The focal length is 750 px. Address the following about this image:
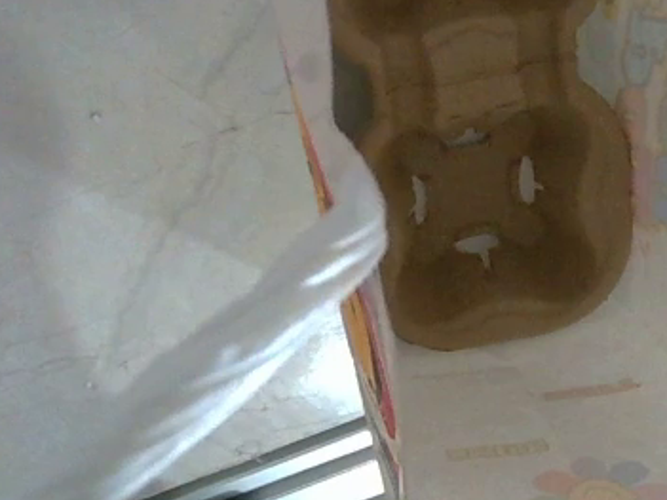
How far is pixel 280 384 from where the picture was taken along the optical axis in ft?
1.156

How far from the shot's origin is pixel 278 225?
1.069ft

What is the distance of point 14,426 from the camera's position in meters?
0.352

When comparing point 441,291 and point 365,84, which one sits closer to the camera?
point 365,84

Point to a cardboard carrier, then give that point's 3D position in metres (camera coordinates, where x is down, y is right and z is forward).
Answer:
[464, 166], at (-0.031, 0.049, 0.276)

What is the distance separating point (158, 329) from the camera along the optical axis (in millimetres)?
340

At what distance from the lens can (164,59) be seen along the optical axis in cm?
30.0

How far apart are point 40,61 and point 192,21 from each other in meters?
0.060

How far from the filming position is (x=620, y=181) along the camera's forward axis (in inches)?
9.58

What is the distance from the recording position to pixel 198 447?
0.362 m

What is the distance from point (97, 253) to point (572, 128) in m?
0.201

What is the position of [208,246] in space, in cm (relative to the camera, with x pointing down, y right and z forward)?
(-0.1, -5.3, 32.7)

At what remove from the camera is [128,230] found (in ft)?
1.060

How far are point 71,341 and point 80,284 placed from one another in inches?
1.11

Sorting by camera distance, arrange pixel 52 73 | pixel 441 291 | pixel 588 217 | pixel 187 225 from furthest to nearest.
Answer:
1. pixel 187 225
2. pixel 52 73
3. pixel 441 291
4. pixel 588 217

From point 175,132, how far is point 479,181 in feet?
0.409

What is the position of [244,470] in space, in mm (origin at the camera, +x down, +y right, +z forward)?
(108, -43, 369)
